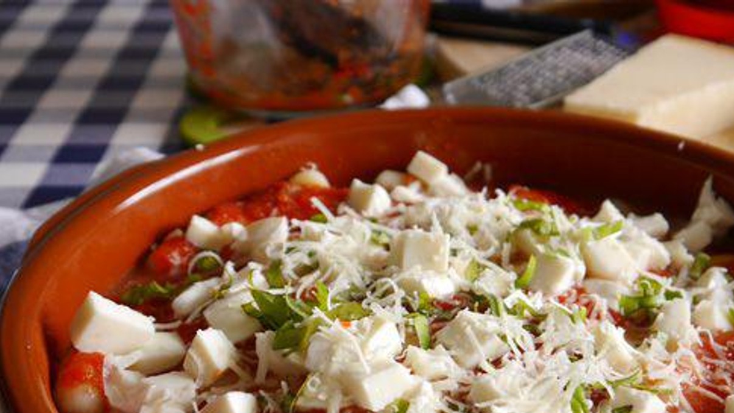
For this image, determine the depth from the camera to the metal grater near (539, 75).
0.740 m
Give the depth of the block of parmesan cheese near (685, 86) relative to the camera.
0.707 m
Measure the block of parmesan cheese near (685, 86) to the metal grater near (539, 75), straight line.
0.067 m
